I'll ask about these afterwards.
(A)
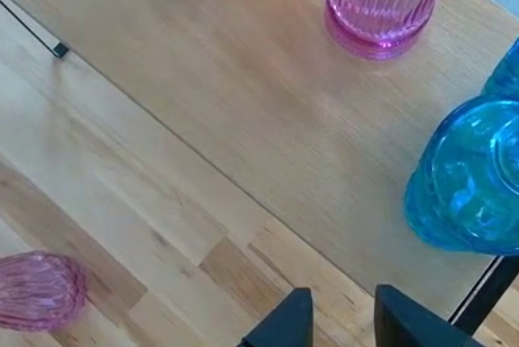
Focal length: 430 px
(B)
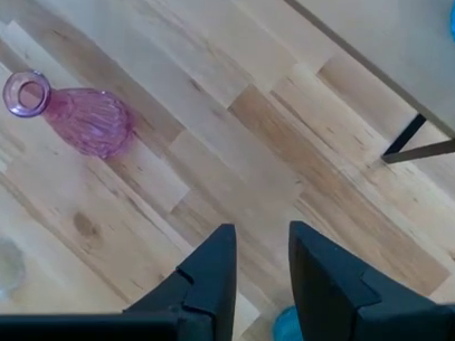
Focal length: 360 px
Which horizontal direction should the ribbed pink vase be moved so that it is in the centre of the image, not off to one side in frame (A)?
left
